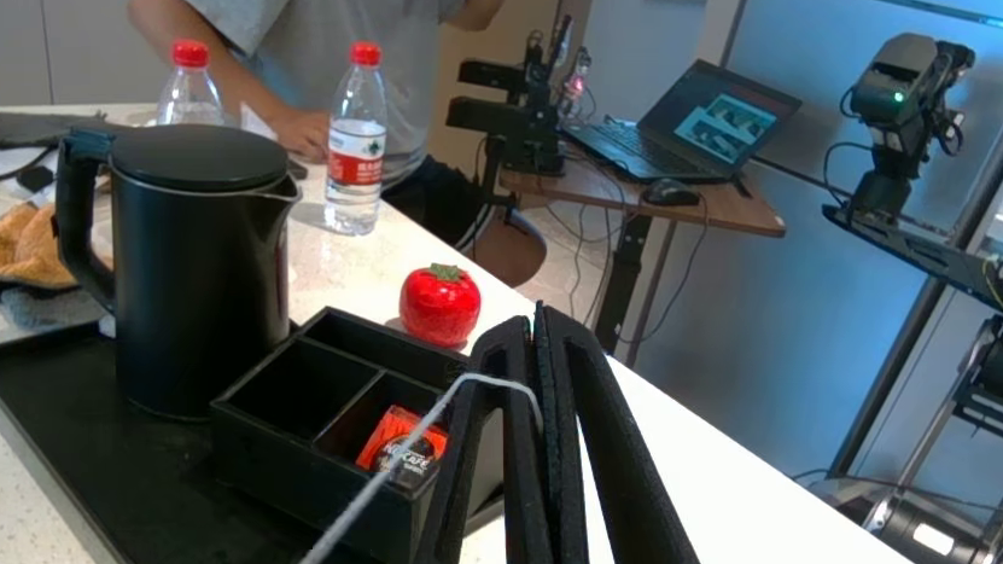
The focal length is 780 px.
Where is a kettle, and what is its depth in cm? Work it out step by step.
Location: (191, 289)
Edges: (169, 416), (180, 124)
Span in the image = sqrt((180 - 169)^2 + (416 - 124)^2) = 292 px
Actual span: about 21.3 cm
Depth = focal length * actual span / span in the image = 780 * 21.3 / 292 = 56.9 cm
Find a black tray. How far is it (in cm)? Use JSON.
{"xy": [206, 545], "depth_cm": 48.4}
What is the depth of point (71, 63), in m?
2.009
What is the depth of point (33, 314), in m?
0.670
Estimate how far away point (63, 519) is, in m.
0.491
